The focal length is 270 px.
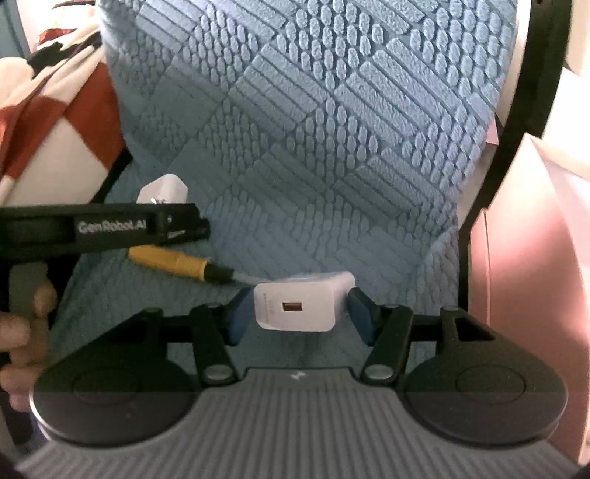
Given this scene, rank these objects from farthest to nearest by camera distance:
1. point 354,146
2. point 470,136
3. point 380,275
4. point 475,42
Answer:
point 380,275, point 354,146, point 470,136, point 475,42

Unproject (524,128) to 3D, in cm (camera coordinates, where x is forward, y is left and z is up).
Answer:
(12.7, -15.1, 6.9)

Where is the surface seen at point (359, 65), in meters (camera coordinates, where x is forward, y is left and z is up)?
(0.133, -0.034, 0.095)

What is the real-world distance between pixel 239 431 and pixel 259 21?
18.3 cm

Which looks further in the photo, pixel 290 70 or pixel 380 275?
pixel 380 275

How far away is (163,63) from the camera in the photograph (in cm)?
16.1

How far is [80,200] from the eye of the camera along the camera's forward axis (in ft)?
0.736

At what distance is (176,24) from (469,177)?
8.99 inches

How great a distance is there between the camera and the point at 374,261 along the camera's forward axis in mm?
220

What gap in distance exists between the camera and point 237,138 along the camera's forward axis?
0.654 ft

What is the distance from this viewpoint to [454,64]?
110 millimetres

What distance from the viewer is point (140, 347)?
0.061 m

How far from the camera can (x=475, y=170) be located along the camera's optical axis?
16.0 centimetres

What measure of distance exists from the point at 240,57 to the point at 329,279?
147mm

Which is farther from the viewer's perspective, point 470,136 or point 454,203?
point 454,203

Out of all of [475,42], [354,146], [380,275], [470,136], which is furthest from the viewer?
[380,275]

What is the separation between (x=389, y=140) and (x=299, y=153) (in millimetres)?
65

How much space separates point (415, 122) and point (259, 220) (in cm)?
15.6

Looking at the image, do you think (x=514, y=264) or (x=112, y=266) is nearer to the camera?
(x=514, y=264)

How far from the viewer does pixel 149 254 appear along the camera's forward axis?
0.211 metres

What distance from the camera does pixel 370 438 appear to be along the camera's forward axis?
0.039 meters

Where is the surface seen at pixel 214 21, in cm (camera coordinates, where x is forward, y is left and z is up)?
(13.0, 5.5, 13.5)

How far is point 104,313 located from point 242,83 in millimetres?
239
